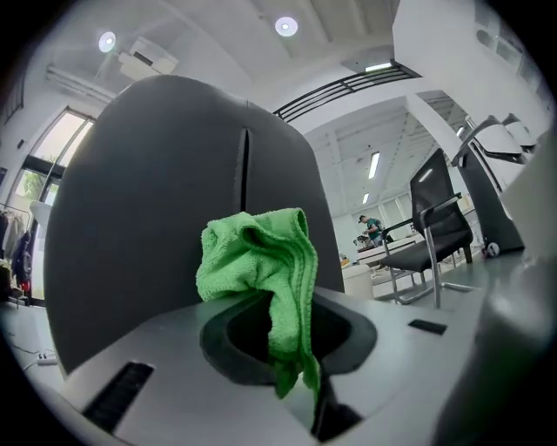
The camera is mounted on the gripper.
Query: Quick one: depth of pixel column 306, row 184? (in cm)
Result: 19.1
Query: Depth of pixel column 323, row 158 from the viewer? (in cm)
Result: 281.3
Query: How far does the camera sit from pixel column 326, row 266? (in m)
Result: 0.186
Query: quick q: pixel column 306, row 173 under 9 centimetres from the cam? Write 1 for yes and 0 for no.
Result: 0
